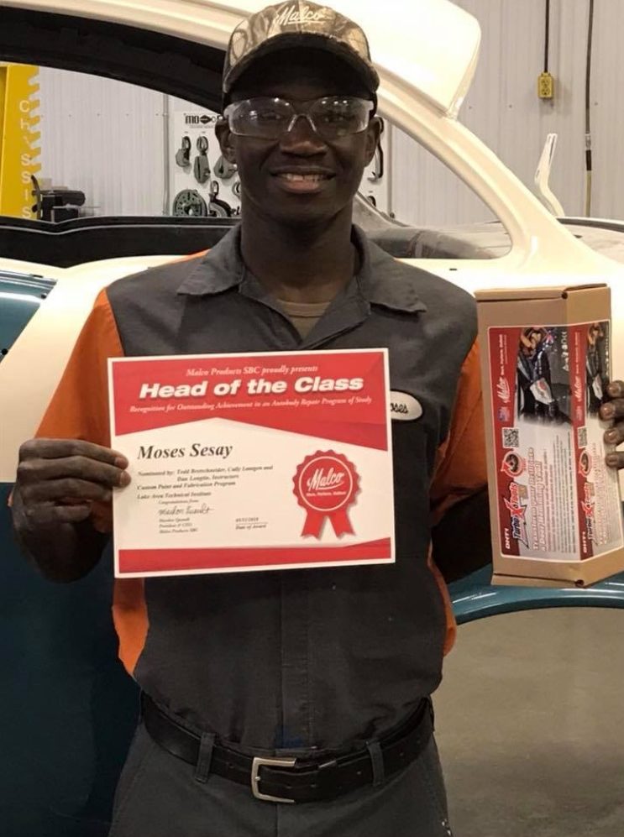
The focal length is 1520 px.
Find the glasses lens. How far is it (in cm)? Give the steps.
Location: (259, 117)
Opposite edges: (228, 118), (292, 116)
Size in pixels = √((292 − 228)² + (118 − 116)²) = 64 px
True size ≈ 6.6 cm
Depth = focal length × true size / size in pixels = 1520 × 6.6 / 64 = 156.8 cm
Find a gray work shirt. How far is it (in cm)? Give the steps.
Location: (317, 614)
Opposite edges: (296, 748), (355, 232)
Size in pixels = √((355 − 296)² + (748 − 232)²) = 519 px
True size ≈ 55.2 cm
Depth = focal length × true size / size in pixels = 1520 × 55.2 / 519 = 161.7 cm
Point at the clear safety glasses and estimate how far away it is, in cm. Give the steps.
Location: (287, 114)
Opposite edges: (225, 117), (369, 112)
Size in pixels = √((369 − 225)² + (117 − 112)²) = 144 px
True size ≈ 14.7 cm
Depth = focal length × true size / size in pixels = 1520 × 14.7 / 144 = 155.2 cm
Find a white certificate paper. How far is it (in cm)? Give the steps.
Location: (252, 462)
Opposite edges: (128, 470), (390, 452)
Size in pixels = √((390 − 128)² + (470 − 452)²) = 263 px
True size ≈ 26.7 cm
Depth = focal length × true size / size in pixels = 1520 × 26.7 / 263 = 154.3 cm
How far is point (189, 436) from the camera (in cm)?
152.9
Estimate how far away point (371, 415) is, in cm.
155.2
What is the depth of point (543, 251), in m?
2.047
